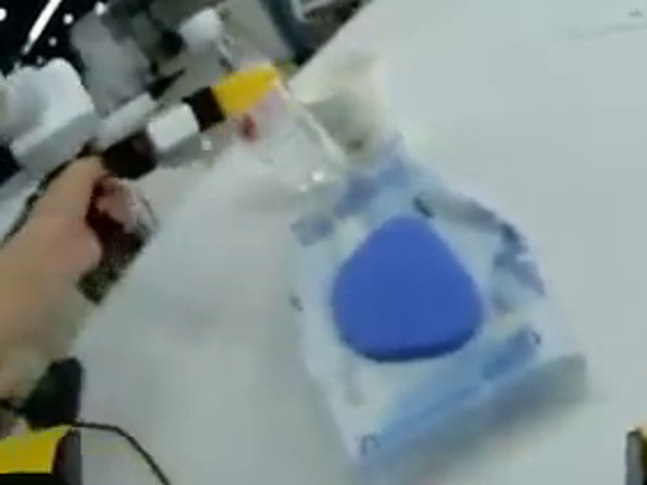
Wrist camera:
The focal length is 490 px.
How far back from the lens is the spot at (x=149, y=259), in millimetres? The spot at (x=149, y=259) sits about 527mm away.
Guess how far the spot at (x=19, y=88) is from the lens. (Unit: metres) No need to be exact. Maybe 0.25m.
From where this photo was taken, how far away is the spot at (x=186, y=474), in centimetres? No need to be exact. I'd say 26cm.
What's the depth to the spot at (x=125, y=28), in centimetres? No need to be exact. Looks like 479cm.
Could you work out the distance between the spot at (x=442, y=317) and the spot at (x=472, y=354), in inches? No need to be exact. I get 1in.
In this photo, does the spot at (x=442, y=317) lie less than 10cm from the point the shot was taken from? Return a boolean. False
